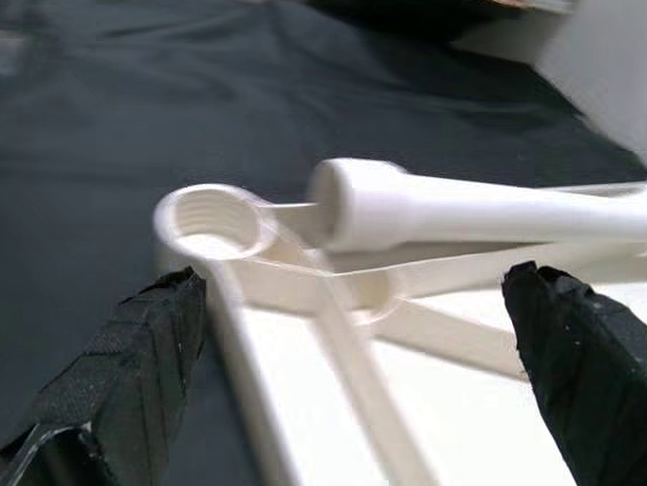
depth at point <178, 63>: 37.1 centimetres
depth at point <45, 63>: 30.7 centimetres
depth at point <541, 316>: 8.9 centimetres
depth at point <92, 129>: 26.7 centimetres
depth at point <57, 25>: 35.7 centimetres
